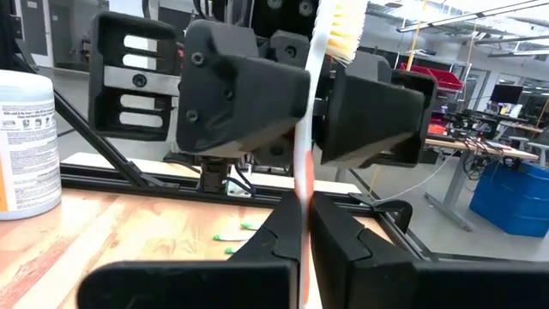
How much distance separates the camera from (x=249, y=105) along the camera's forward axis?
99 mm

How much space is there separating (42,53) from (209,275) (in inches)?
273.25

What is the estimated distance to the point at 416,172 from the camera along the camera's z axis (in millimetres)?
3739

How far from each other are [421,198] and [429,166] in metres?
1.294

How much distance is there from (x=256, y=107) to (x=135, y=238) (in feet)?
1.397

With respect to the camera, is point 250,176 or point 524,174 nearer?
point 250,176

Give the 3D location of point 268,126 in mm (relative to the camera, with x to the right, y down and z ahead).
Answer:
(-2, -10, 94)

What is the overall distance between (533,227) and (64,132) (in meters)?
4.781

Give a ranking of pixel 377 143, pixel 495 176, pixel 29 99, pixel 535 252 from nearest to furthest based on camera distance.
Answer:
pixel 377 143, pixel 29 99, pixel 535 252, pixel 495 176

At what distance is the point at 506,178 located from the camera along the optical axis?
8.253 feet

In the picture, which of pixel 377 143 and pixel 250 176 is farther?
pixel 250 176

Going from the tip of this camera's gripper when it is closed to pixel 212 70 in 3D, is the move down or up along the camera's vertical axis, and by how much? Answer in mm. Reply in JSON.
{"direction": "up", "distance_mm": 56}

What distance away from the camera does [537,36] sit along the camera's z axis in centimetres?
459.8

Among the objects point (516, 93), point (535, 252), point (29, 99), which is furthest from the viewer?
point (516, 93)

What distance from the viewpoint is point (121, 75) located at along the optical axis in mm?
130

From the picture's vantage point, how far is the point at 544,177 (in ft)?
7.696

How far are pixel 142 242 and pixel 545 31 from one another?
6893 millimetres

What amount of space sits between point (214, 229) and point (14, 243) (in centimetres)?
28.0

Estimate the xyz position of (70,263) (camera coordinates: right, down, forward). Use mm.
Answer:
(-274, 145, 363)

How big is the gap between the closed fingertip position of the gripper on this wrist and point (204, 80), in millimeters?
69

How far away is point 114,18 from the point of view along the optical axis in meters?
0.124

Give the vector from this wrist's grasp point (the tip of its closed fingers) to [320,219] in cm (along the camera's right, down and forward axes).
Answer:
(0.2, 0.0, -3.0)

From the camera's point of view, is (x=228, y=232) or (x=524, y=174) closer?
(x=228, y=232)

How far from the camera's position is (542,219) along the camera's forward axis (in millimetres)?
2438

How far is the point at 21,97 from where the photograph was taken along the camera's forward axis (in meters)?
0.383

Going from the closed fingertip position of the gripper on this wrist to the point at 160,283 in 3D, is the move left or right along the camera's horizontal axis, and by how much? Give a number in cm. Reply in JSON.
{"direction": "left", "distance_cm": 2.5}

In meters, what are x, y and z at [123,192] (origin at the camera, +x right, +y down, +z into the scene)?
(-0.305, 0.075, 0.548)
